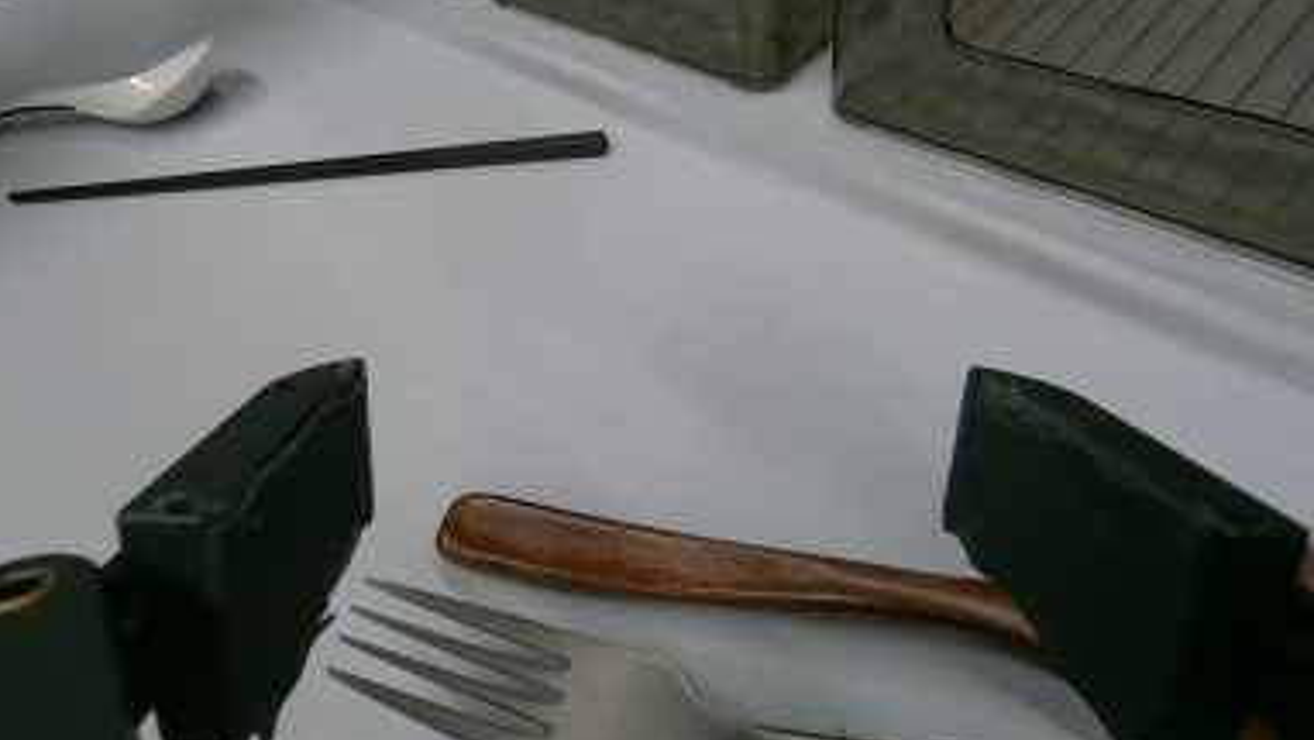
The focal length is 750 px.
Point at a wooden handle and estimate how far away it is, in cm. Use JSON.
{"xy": [510, 538], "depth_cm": 15.1}
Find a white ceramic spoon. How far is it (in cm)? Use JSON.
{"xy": [142, 98], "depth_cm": 30.3}
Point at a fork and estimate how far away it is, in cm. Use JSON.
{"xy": [603, 700], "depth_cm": 13.2}
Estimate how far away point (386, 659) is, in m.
0.146
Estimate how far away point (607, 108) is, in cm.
25.2
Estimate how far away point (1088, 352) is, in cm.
15.7
